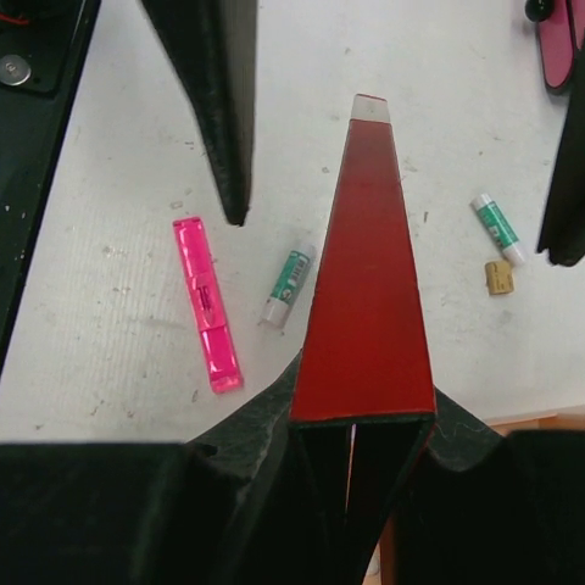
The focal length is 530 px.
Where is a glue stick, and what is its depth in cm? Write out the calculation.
Location: (485, 207)
Edges: (478, 197), (522, 264)
Apparent size = sqrt((522 - 478)**2 + (264 - 197)**2) = 80 px
Real size ~ 8.2 cm
Depth = focal length * real size / apparent size = 530 * 8.2 / 80 = 54.3 cm
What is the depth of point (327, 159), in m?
0.528
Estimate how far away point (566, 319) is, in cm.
55.0
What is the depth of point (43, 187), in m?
0.469
